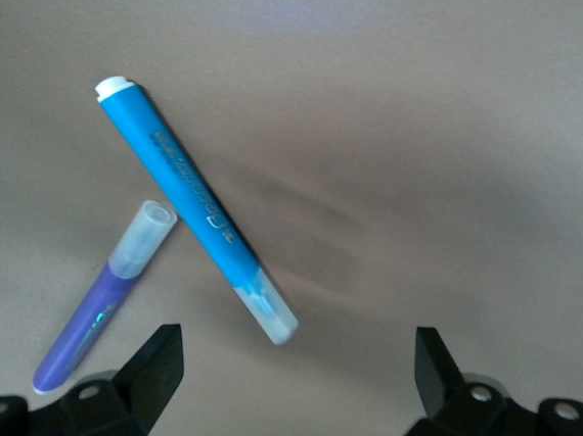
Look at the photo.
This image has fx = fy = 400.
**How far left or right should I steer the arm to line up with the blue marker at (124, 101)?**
left by 0.065 m

